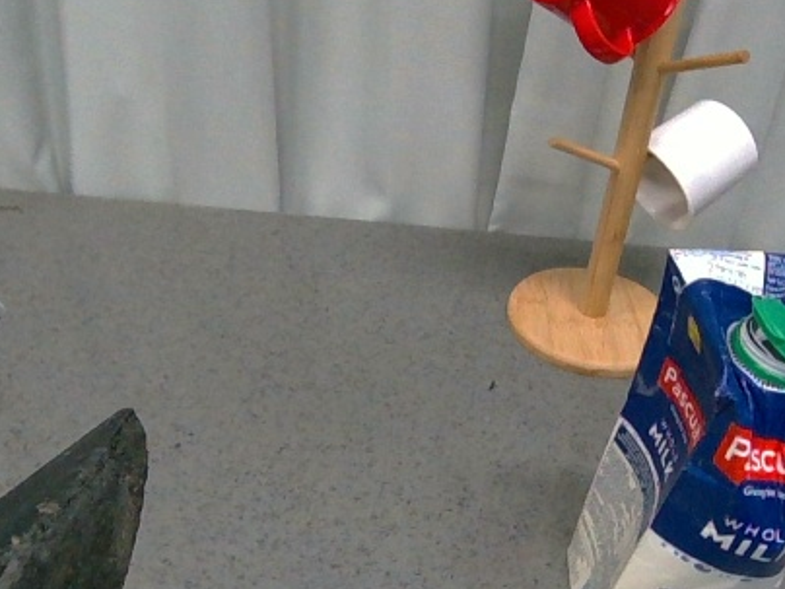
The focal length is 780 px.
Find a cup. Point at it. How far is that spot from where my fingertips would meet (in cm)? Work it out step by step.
Where the fingertips would meet: at (469, 438), depth ≈ 10.2 cm
Cup: at (700, 150), depth ≈ 52.1 cm
Ahead = object depth − fingertip depth = 52.1 − 10.2 = 41.9 cm
Right of the fingertips ≈ 19.8 cm
Down from the fingertips ≈ -11.7 cm
Straight-line distance = √(ahead² + right² + down²) = √(41.9² + 19.8² + (-11.7)²) = 47.8 cm
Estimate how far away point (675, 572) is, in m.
0.305
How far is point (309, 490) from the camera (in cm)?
45.3
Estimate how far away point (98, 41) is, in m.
0.664
